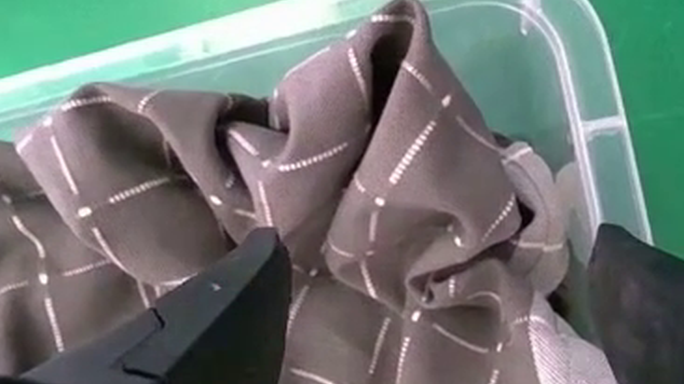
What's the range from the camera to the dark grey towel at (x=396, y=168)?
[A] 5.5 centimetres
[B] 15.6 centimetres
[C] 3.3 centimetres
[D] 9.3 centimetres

B

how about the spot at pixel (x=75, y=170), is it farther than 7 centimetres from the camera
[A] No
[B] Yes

B

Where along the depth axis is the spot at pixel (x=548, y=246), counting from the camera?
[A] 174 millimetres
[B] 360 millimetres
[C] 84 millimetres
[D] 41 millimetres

A

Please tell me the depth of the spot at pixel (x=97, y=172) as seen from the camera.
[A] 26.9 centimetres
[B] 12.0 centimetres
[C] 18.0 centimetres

C

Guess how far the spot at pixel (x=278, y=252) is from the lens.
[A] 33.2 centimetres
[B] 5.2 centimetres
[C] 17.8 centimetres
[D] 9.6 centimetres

D

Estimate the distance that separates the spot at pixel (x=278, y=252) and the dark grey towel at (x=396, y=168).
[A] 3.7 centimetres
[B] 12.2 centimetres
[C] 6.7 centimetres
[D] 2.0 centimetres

C

